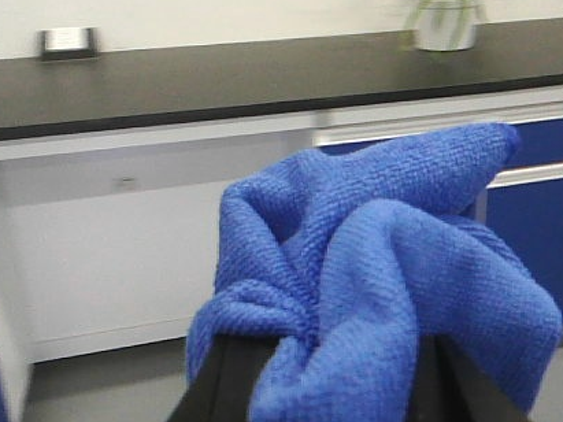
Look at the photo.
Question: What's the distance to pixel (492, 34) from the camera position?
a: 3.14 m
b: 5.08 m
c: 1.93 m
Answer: c: 1.93 m

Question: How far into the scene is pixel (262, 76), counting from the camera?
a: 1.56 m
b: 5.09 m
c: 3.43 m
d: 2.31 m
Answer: a: 1.56 m

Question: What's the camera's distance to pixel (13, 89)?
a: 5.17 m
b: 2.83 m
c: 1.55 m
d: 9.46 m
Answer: c: 1.55 m

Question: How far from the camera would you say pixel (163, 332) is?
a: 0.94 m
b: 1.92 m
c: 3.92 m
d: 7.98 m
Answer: b: 1.92 m

